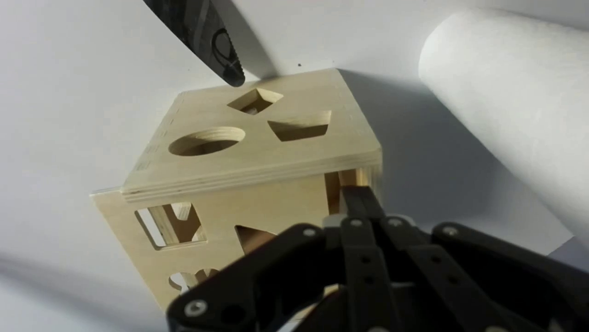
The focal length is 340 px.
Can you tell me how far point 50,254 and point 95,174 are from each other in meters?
0.14

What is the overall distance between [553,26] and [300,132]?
16.9 centimetres

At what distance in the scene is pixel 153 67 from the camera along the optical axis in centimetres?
28.0

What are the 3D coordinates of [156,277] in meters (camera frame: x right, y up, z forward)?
(-0.096, -0.075, 0.230)

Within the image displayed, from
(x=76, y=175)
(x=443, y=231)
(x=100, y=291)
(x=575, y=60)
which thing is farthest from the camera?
(x=100, y=291)

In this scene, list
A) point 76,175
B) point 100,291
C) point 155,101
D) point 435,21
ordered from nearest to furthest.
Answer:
1. point 435,21
2. point 155,101
3. point 76,175
4. point 100,291

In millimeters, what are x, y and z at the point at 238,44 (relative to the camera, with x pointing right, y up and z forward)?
(-47, 100, 274)

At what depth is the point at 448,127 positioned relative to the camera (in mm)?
334

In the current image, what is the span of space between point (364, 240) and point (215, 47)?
20.6 centimetres

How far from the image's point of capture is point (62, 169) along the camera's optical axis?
12.98 inches

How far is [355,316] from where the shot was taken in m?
0.07

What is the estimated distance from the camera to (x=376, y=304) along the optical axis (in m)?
0.08

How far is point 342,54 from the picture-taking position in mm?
285

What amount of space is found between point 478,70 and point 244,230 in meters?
0.18

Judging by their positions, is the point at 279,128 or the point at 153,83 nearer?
the point at 279,128

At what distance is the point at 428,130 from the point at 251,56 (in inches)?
7.24

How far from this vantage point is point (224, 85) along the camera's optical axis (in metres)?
0.29

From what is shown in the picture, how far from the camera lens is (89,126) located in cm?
30.6

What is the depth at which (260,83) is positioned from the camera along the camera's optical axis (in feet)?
0.93

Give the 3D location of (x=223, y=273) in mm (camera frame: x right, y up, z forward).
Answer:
(-21, -31, 99)

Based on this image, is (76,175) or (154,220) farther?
(76,175)

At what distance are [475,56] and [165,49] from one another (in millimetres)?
230

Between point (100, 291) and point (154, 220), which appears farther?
point (100, 291)
